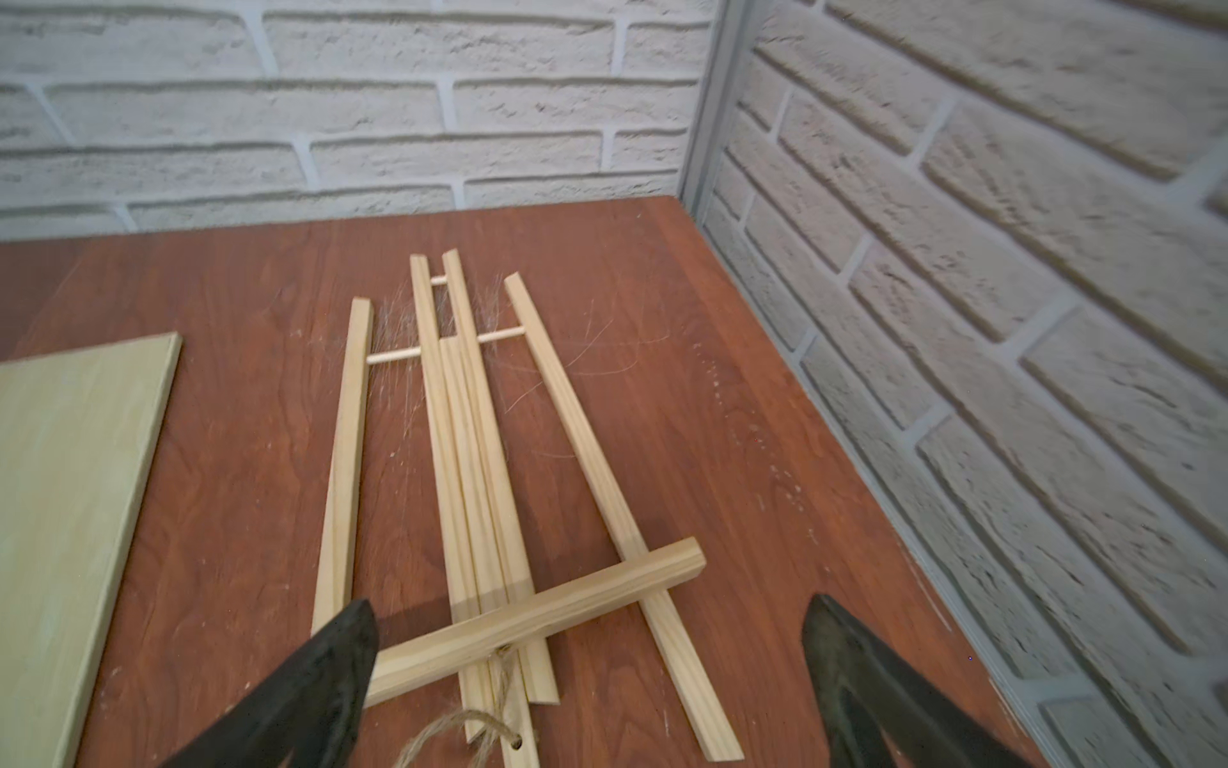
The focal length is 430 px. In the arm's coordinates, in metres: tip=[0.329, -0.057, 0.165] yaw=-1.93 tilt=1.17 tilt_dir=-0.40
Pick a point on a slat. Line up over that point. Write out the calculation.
Slat: at (705, 713)
Going straight down, the gripper lands at: (568, 706)
Error right in the picture: about 0.067 m
Error up in the picture: about -0.003 m
Picture right, in the arm's axes = (cos(yaw), sin(yaw)) = (cos(-1.93), sin(-1.93)) = (-0.352, -0.936)
Picture up, in the arm's axes = (-sin(yaw), cos(yaw)) = (0.936, -0.352)
Move = error right * picture right + error up * picture up = 0.067 * (-0.352, -0.936) + (-0.003) * (0.936, -0.352) = (-0.026, -0.062) m
Goal = tip + move = (0.329, -0.057) + (-0.026, -0.062) = (0.303, -0.119) m
Length of the move = sqrt((-0.026)^2 + (-0.062)^2) = 0.067 m
Lined up already (within 0.02 m)? 0.067 >= 0.02, so no
